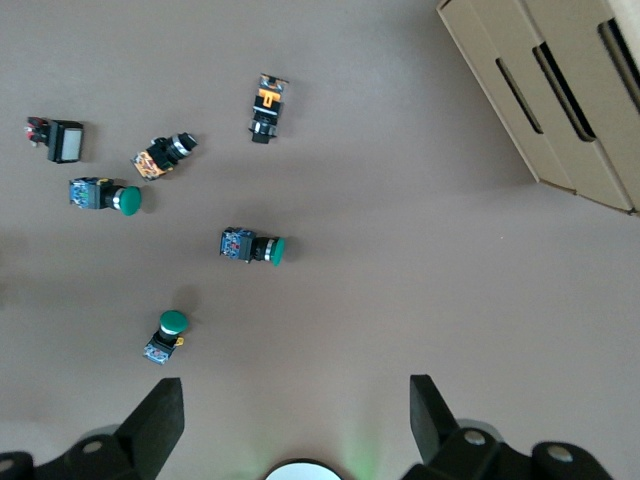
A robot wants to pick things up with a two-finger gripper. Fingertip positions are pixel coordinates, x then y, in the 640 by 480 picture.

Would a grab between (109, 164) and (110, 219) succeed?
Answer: Yes

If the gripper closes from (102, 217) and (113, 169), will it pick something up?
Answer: Yes

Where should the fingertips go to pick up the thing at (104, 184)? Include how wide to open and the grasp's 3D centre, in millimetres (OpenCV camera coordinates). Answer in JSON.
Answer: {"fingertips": [[109, 213], [110, 171]], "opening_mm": 56, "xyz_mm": [-278, -64, 503]}

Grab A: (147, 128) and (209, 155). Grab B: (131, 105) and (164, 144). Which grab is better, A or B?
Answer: A

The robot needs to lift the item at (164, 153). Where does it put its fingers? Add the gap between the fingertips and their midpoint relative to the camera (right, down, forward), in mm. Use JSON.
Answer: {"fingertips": [[152, 133], [184, 171]], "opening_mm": 58, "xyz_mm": [-193, -111, 484]}

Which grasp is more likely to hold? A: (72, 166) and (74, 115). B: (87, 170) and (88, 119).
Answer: A

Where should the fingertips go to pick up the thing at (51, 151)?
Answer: [[63, 170], [77, 109]]

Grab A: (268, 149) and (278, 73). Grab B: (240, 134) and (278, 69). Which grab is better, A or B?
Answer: A

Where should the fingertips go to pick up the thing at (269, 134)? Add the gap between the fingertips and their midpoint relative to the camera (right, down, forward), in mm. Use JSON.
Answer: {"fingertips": [[249, 105], [289, 116]], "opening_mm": 50, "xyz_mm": [-64, -155, 461]}

